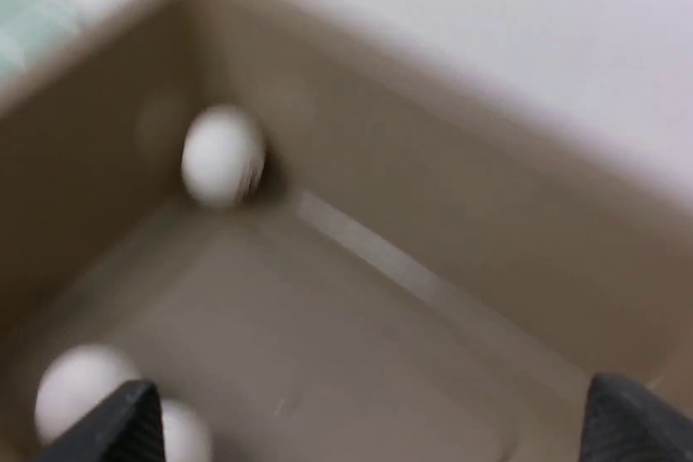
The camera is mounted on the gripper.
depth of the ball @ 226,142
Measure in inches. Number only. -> 13
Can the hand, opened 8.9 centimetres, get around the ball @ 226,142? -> Yes.
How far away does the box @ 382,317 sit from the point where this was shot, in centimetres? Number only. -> 31
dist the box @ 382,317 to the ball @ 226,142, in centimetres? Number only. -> 11
